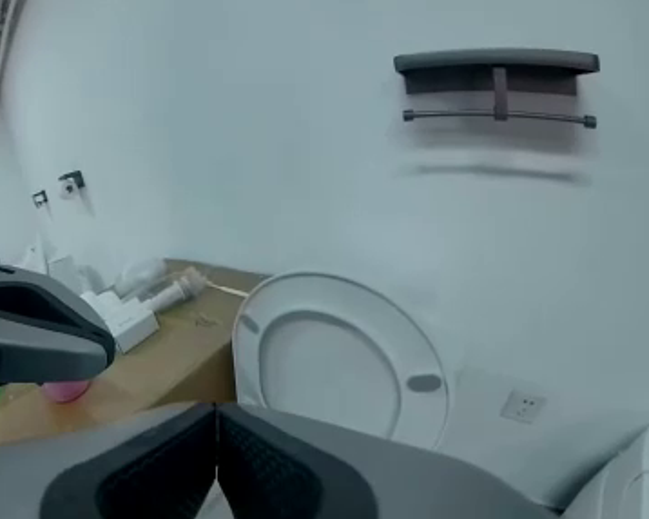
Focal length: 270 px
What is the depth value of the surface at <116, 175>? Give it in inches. 36.4
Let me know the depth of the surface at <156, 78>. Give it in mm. 651
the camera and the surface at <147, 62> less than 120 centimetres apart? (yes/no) yes
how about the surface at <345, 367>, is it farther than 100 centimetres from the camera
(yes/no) no
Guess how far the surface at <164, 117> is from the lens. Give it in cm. 69.9
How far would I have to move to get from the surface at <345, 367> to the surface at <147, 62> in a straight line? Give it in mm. 994
